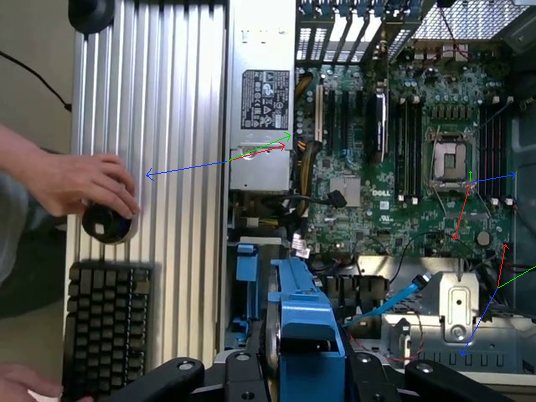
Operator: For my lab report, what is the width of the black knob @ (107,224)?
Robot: 0.066 m, roughly.
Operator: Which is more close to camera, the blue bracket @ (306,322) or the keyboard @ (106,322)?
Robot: The closer one is the blue bracket.
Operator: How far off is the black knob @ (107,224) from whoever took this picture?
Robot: Depth: 0.475 m.
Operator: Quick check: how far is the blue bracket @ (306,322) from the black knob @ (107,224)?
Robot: Looks like 0.445 m.
